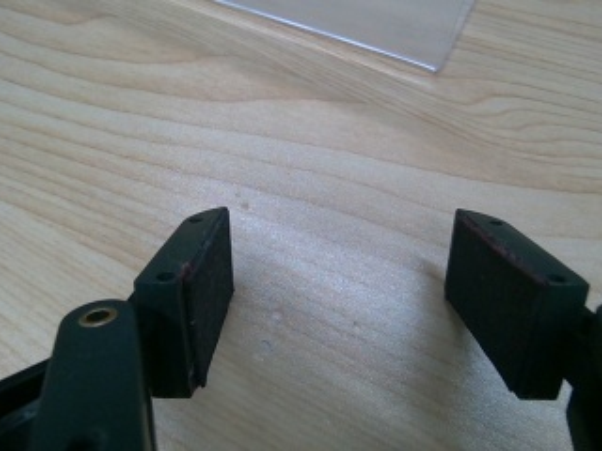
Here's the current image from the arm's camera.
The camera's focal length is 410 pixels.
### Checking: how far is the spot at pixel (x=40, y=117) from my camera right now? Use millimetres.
142

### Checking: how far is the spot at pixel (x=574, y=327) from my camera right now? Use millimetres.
67

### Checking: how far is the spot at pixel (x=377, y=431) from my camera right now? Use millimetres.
93

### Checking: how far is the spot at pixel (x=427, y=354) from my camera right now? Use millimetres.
102

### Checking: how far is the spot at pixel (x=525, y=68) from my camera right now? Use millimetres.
153

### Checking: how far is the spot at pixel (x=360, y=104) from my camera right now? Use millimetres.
143

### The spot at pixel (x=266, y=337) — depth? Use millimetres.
104

